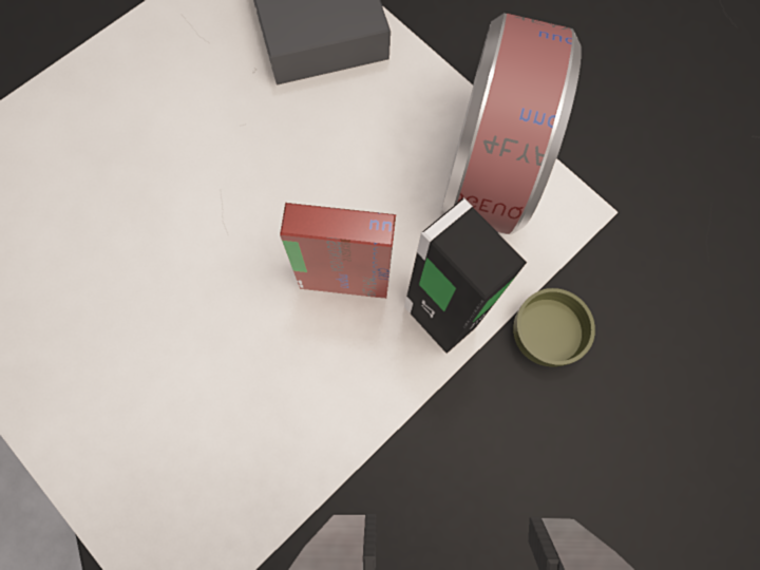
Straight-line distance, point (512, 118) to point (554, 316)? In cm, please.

9.9

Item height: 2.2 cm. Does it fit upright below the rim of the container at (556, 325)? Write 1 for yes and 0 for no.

0

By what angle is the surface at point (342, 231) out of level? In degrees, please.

0

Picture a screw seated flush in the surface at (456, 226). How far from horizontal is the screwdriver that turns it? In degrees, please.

90

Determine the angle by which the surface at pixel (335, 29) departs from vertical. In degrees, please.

90

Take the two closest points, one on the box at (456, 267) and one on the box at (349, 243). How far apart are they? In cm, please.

0.9

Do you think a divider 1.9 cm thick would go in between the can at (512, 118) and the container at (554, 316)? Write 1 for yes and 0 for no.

1

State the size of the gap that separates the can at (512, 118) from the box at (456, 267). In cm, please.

1.7

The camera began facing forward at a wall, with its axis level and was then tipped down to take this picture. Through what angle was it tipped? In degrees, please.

73

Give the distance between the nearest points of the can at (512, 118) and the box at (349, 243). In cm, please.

2.7

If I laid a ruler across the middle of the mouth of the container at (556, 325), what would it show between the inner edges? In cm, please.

3.0

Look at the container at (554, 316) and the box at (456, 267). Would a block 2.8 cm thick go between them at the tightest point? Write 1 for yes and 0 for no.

0

